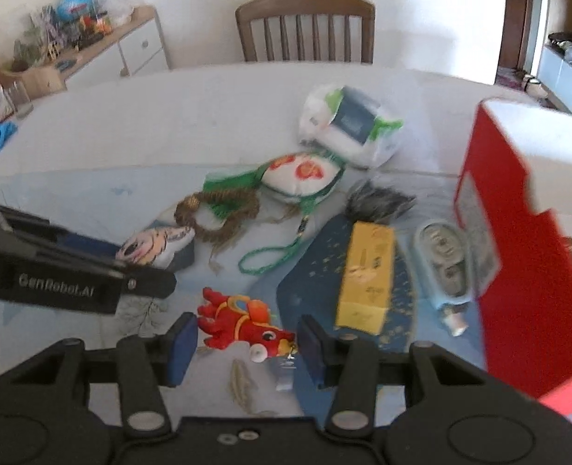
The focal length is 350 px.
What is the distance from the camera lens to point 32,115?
1.872ft

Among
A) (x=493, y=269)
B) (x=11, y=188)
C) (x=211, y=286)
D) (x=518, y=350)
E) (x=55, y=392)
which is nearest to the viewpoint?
(x=55, y=392)

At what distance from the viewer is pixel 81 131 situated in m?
0.47

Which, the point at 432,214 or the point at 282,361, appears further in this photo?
the point at 432,214

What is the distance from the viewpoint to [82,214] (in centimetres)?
32.9

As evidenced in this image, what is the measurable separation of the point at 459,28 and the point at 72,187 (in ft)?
4.21

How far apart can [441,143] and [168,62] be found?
118.6 cm

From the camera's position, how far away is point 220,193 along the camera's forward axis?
1.030 feet

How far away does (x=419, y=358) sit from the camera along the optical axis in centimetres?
8.1

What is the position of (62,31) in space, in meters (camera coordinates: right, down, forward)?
(-0.736, -0.700, 0.846)

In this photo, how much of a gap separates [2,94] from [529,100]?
1.08m

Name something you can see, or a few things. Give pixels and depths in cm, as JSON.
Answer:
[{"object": "red box", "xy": [531, 249], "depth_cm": 16.0}, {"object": "red dragon toy", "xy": [245, 324], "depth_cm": 13.3}]

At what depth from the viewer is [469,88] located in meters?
0.47

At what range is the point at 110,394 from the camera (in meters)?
0.20

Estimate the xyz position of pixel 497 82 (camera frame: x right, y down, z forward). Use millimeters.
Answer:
(1695, -1164, 2157)

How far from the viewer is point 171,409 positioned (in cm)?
19.5

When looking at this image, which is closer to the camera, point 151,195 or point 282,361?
point 282,361

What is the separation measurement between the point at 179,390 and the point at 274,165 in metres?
0.19
